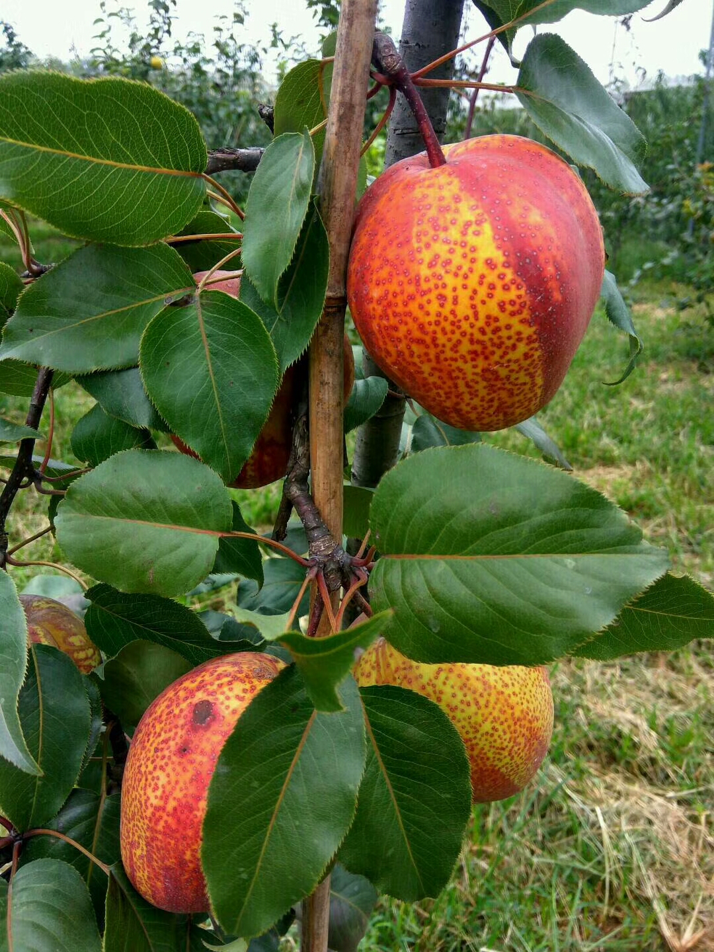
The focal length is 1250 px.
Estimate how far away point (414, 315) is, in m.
0.355
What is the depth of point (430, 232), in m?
0.352
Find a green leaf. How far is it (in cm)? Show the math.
Position in the image: (501, 557)
Edge pixels: (372, 540), (661, 574)
Apparent span = sqrt((661 - 372)^2 + (574 - 540)^2) = 291 px
Actual span: about 8.0 cm
Distance from the camera = focal length * actual span / apparent span = 1250 * 8.0 / 291 = 34.4 cm
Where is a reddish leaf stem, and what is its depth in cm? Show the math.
Position in the image: (71, 843)
Edge pixels: (28, 830), (108, 867)
Apparent span = sqrt((108 - 28)^2 + (867 - 830)^2) = 88 px
Actual span: about 3.0 cm
Distance from the camera = focal length * actual span / apparent span = 1250 * 3.0 / 88 = 42.6 cm
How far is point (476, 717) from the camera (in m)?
0.431
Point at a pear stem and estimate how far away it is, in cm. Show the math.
Position in the image: (408, 91)
Edge pixels: (376, 34), (443, 164)
Apparent span = sqrt((443 - 376)^2 + (164 - 34)^2) = 146 px
Actual span: about 4.4 cm
Distance from the camera = focal length * actual span / apparent span = 1250 * 4.4 / 146 = 37.7 cm
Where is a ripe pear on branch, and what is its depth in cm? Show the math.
Position in the image: (476, 276)
Edge pixels: (462, 428), (490, 136)
Apparent span = sqrt((490 - 462)^2 + (428 - 136)^2) = 293 px
Actual span: about 8.4 cm
Distance from the camera = focal length * actual span / apparent span = 1250 * 8.4 / 293 = 35.8 cm
